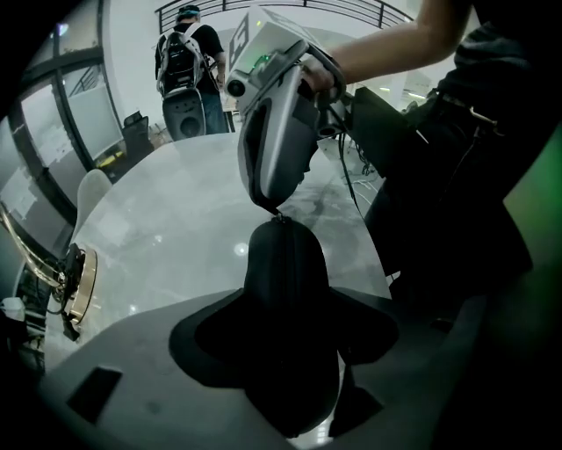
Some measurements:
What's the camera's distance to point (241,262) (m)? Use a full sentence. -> From where the picture was taken, point (241,262) is about 0.138 meters away.
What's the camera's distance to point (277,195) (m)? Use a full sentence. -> From where the picture was taken, point (277,195) is about 0.086 meters away.
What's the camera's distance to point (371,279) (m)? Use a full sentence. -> From where the picture was taken, point (371,279) is about 0.129 meters away.
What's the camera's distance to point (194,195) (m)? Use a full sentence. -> From where the picture was taken, point (194,195) is about 0.200 meters away.
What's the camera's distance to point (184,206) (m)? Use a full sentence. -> From where the picture was taken, point (184,206) is about 0.182 meters away.
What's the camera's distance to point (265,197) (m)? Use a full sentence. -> From where the picture was taken, point (265,197) is about 0.086 meters away.
